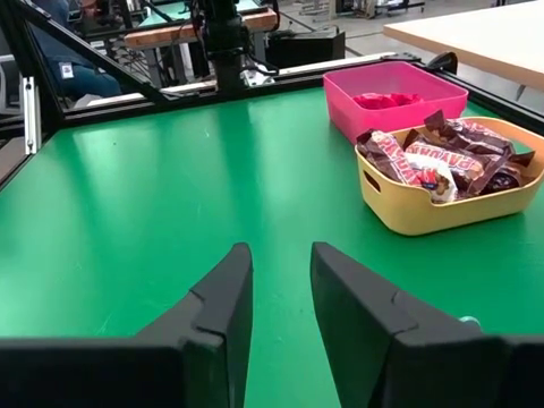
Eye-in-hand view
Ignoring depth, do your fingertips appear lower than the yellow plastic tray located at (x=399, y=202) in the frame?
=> yes
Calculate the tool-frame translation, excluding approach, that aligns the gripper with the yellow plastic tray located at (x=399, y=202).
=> right 4.6 in and down 1.9 in
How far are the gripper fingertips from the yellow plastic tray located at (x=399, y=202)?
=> about 9.0 in
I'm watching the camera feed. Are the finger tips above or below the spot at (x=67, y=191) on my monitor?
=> below
